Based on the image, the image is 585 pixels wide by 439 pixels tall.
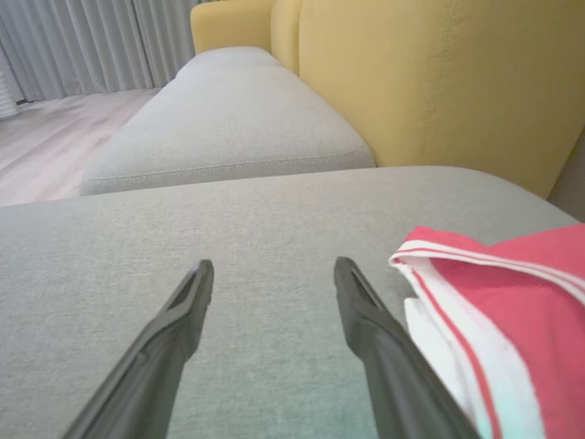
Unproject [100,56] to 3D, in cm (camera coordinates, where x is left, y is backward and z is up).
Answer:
(198.8, -305.4, 169.3)

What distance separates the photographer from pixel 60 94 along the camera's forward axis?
314.7cm

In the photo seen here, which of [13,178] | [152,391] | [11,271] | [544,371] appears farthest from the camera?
[13,178]

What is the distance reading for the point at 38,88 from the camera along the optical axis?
3.079m

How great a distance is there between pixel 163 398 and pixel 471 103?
1.800ft

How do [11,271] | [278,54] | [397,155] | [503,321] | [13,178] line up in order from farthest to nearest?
[278,54] → [13,178] → [397,155] → [11,271] → [503,321]

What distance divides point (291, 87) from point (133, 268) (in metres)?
0.828

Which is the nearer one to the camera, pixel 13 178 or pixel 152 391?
pixel 152 391

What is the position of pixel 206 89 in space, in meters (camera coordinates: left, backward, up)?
(0.261, -0.920, 0.392)

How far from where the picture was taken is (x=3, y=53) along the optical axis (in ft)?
9.362

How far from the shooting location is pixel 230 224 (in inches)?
10.67

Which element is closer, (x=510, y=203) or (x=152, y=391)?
(x=152, y=391)

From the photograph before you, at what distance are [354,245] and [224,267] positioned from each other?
105 millimetres

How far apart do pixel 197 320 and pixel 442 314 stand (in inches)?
5.22

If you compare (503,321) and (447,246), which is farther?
(447,246)

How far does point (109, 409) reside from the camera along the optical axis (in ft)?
0.171

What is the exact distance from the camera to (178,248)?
0.783ft

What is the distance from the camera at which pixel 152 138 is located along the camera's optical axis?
571mm

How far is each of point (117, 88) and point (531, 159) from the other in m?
3.799

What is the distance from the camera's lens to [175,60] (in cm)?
320.6

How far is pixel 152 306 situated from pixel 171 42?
3.672m

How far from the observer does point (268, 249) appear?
0.781 ft

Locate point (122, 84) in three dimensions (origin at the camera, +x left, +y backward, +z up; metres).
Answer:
(1.850, -3.225, 1.470)
